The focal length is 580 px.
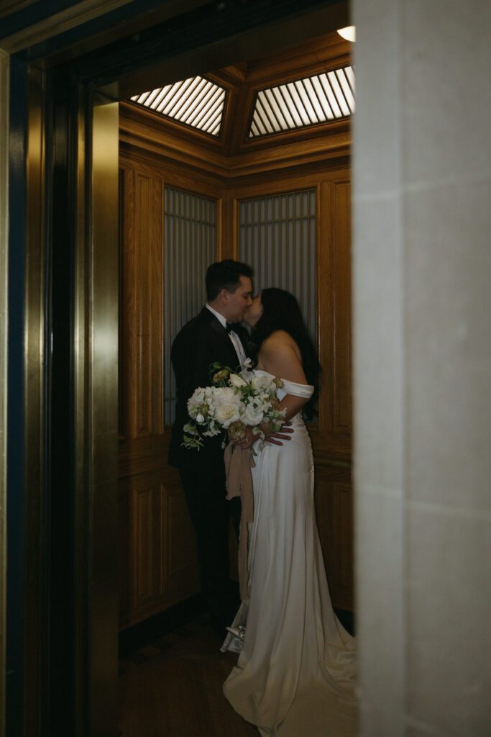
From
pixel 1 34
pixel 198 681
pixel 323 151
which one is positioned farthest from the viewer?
pixel 323 151

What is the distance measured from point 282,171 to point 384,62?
2.92 metres

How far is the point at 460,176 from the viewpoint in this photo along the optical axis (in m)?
0.77

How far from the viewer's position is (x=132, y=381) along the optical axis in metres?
3.23

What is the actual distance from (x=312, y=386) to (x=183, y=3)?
6.40ft

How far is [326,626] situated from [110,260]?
2.20m

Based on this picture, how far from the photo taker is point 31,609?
1.75 m

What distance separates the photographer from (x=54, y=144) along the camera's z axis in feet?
5.92

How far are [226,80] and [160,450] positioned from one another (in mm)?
2191

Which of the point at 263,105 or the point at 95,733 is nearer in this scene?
the point at 95,733

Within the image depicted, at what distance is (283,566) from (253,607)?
26cm

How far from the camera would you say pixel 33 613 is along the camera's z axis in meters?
1.75

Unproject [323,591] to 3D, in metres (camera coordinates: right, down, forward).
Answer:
(0.41, 1.17, 3.04)

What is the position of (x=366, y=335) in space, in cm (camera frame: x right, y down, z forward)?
(18, -5, 83)

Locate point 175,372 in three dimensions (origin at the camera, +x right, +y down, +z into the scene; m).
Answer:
(-0.42, 0.02, 3.46)

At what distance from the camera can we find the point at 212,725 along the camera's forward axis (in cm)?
247

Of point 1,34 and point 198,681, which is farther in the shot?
point 198,681

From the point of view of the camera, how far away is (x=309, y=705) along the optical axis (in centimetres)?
253

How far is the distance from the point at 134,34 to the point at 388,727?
1727 mm

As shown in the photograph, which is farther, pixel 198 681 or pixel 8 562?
pixel 198 681

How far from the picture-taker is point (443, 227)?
78 cm

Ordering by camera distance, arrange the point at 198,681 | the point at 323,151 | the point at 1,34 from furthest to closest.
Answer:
the point at 323,151
the point at 198,681
the point at 1,34

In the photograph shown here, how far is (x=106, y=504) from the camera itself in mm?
1874
